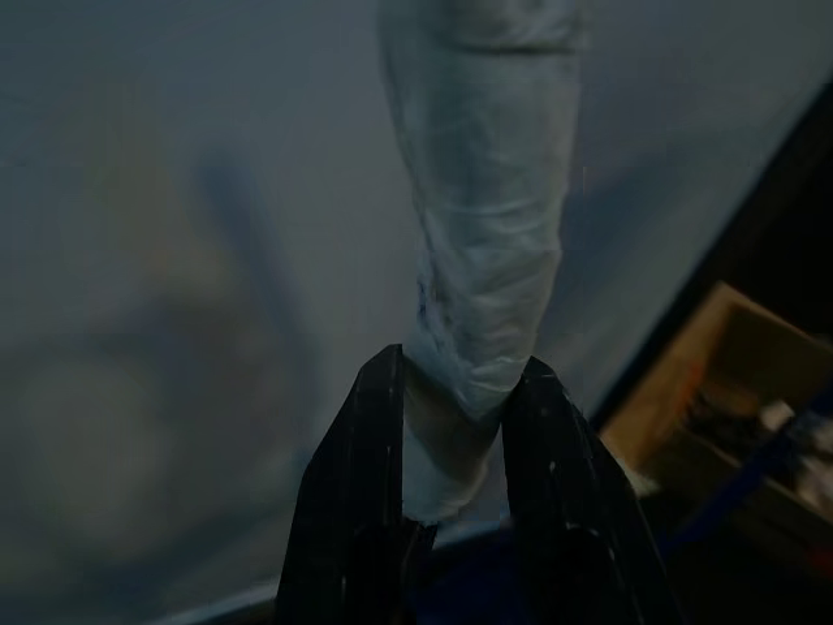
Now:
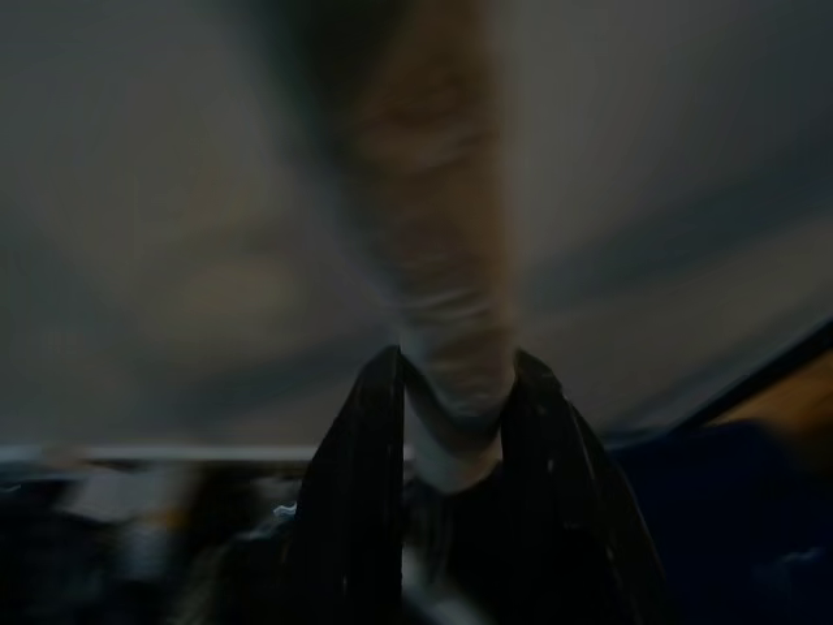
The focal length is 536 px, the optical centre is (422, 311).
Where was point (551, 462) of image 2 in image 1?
on the gripper
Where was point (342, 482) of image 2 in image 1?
on the gripper
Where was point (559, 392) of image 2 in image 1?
on the gripper
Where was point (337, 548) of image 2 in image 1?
on the gripper
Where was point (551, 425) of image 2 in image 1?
on the gripper
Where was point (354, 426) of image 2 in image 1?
on the gripper
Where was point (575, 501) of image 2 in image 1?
on the gripper
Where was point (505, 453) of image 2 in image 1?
on the gripper
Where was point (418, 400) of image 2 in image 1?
on the gripper
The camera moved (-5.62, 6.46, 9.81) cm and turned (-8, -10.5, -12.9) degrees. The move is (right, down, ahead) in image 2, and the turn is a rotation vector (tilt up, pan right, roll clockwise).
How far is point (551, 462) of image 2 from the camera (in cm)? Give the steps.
Same point in image 1: it moves with the camera, so can't triangulate
Depth ≈ 7.4 cm
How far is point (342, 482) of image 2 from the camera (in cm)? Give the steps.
Same point in image 1: it moves with the camera, so can't triangulate
Depth ≈ 7.2 cm
